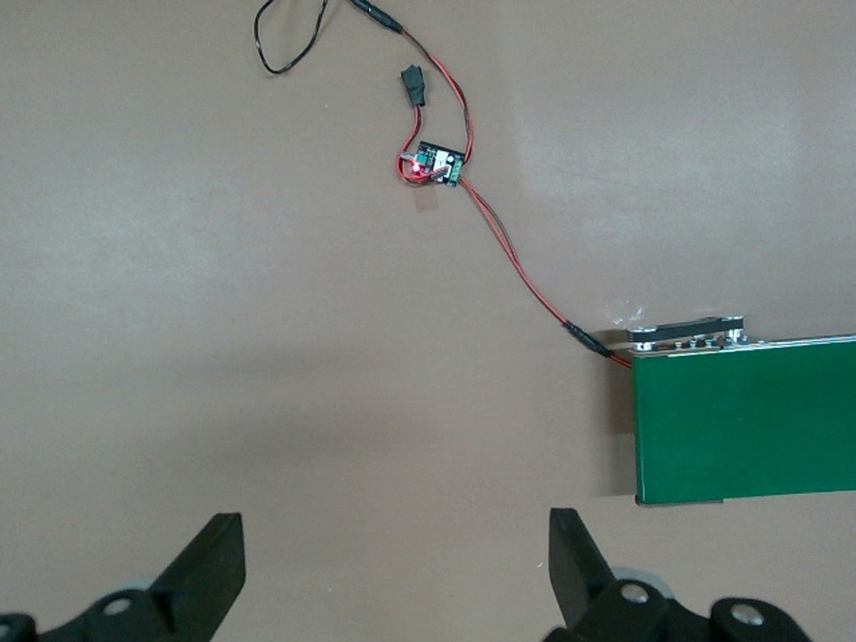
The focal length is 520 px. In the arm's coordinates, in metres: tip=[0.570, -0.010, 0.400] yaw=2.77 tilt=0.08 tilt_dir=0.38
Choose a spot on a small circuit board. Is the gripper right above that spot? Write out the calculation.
Small circuit board: at (432, 157)
Going straight down, the gripper lands at: (444, 330)
Gap right in the picture ~ -0.008 m
Gap up in the picture ~ 0.185 m
Picture right, in the arm's axes = (cos(yaw), sin(yaw)) = (cos(2.77), sin(2.77)) = (-0.932, 0.363)
Picture up, in the arm's axes = (-sin(yaw), cos(yaw)) = (-0.363, -0.932)
Move = gap right * picture right + gap up * picture up = -0.008 * (-0.932, 0.363) + 0.185 * (-0.363, -0.932) = (-0.060, -0.175) m
Goal = tip + move = (0.570, -0.010) + (-0.060, -0.175) = (0.510, -0.185) m
Length of the move = sqrt((-0.060)**2 + (-0.175)**2) = 0.185 m
Lined up (within 0.02 m)? 0.185 >= 0.02, so no
